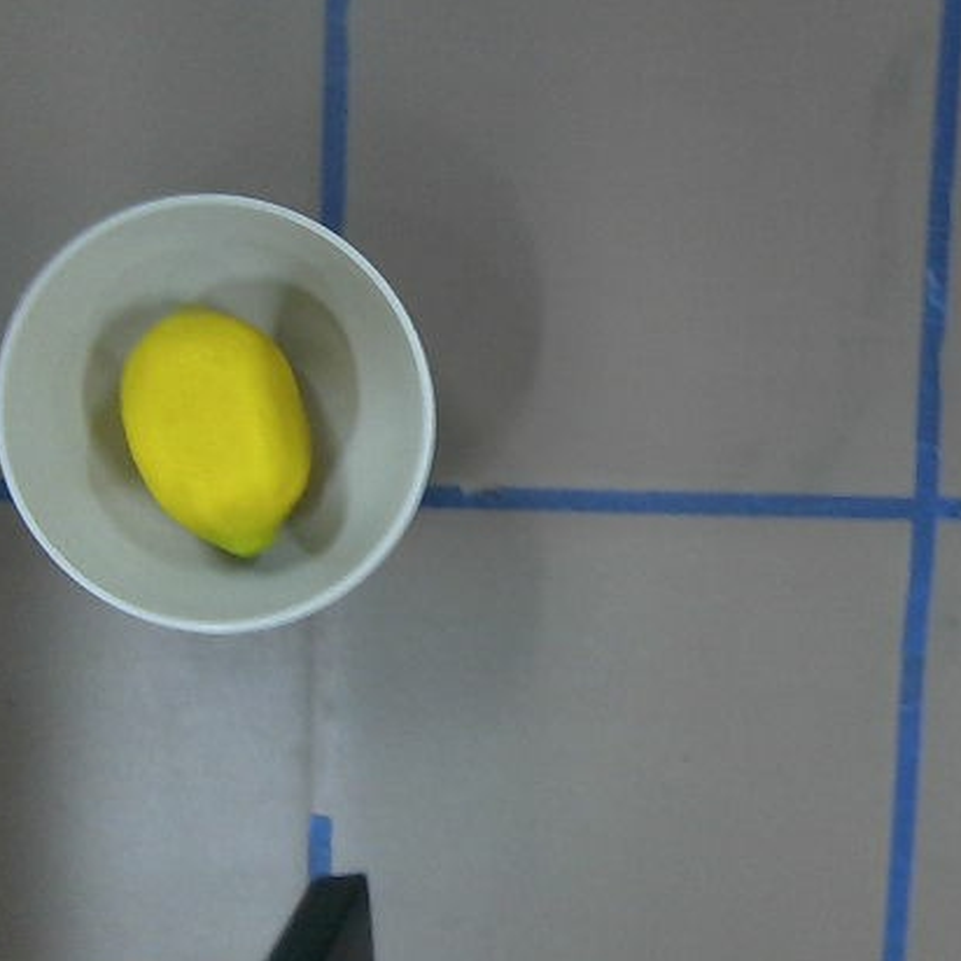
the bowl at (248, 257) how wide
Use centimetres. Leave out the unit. 14.9
